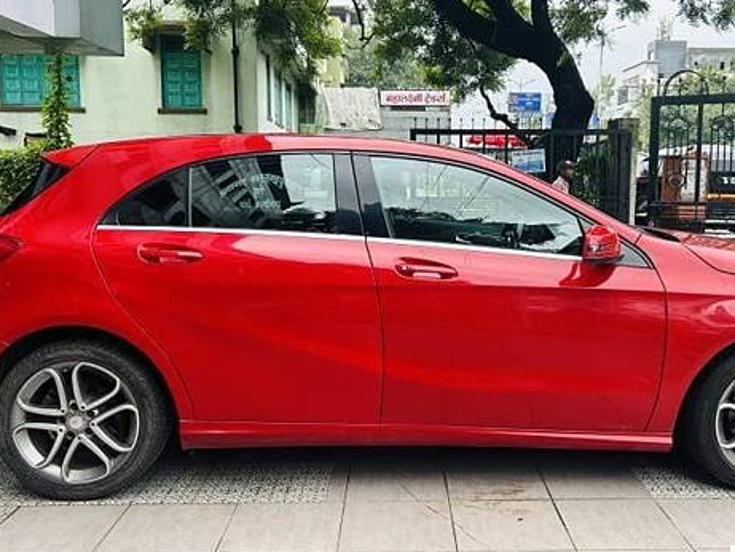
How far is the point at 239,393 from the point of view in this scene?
11.9 feet

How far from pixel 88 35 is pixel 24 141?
33.7 ft

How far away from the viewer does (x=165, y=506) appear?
3.66m

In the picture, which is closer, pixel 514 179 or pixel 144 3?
pixel 514 179

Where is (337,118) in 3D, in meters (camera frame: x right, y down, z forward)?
(-1.01, -5.31, 26.17)

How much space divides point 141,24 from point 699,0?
10.5 metres

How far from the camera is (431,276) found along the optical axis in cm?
346

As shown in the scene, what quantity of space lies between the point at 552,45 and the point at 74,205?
33.3 ft

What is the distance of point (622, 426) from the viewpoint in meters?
3.57

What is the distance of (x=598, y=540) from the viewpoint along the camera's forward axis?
323cm

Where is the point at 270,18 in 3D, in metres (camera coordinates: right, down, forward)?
(-1.87, -4.97, 14.95)

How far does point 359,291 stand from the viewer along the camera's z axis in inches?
137

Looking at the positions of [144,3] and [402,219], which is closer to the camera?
[402,219]

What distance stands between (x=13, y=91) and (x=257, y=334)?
50.8ft

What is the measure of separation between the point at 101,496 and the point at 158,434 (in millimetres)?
401

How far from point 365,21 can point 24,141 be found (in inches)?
297

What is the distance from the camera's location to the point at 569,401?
139 inches

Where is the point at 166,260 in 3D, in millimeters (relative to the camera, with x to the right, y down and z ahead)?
(-896, -70, 3546)

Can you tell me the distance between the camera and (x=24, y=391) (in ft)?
12.0

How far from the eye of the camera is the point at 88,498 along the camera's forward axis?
12.2 ft

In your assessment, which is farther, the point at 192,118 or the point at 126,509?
the point at 192,118
